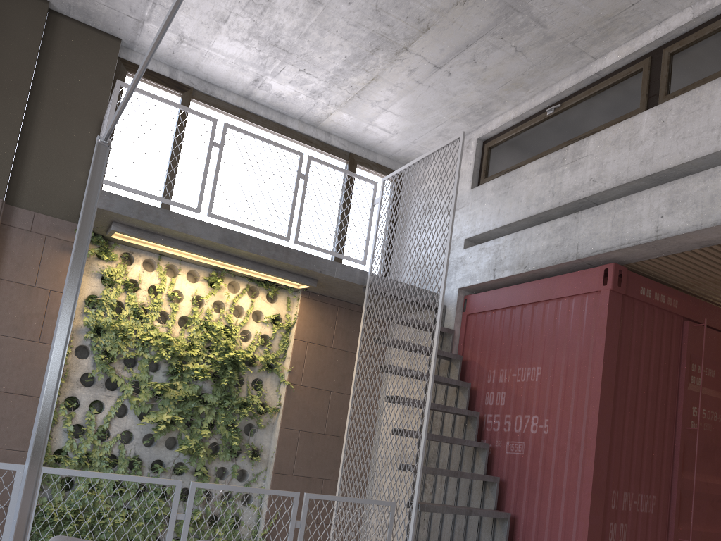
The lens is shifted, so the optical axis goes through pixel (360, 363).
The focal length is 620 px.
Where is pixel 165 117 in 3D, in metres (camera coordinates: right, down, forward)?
(-2.08, -2.61, 6.57)

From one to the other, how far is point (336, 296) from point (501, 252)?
6.48 feet

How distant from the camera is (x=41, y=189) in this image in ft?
19.1

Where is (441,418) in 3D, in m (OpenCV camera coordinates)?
(0.85, 0.57, 6.51)

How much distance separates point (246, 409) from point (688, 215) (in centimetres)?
450

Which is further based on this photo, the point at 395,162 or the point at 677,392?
the point at 395,162

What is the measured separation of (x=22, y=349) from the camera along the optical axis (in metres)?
5.67

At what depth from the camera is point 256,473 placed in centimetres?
686

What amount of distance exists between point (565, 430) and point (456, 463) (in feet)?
4.27

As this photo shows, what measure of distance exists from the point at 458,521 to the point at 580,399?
1.74 m

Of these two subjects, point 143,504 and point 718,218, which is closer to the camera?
point 718,218

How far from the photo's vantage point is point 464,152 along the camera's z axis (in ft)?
23.3

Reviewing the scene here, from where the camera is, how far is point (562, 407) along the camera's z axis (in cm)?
528

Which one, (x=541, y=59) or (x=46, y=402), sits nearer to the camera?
(x=46, y=402)

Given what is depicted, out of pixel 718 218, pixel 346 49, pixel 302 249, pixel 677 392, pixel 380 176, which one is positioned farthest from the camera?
pixel 380 176

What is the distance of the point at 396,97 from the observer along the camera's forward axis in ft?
21.6

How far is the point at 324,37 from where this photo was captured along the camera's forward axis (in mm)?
5780

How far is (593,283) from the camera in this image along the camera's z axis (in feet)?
17.1

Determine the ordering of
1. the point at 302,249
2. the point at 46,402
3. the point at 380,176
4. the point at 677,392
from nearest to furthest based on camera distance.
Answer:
1. the point at 46,402
2. the point at 677,392
3. the point at 302,249
4. the point at 380,176

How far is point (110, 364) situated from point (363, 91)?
3868mm

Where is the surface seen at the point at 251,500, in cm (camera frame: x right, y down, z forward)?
(-121, 152, 687)

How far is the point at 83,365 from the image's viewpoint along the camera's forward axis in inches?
238

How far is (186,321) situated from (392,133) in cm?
328
